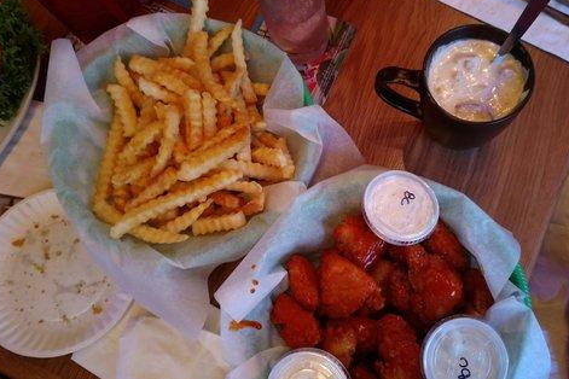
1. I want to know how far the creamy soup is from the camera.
601 mm.
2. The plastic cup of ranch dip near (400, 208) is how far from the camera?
587 mm.
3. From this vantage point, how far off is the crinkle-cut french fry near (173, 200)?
575 mm.
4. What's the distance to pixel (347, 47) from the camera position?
713 mm.
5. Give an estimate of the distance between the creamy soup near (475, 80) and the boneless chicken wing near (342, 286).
207 mm.
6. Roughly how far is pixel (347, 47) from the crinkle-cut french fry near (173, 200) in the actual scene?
247 mm.
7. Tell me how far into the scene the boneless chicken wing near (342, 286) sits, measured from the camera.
583 mm.
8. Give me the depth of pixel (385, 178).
592 mm.
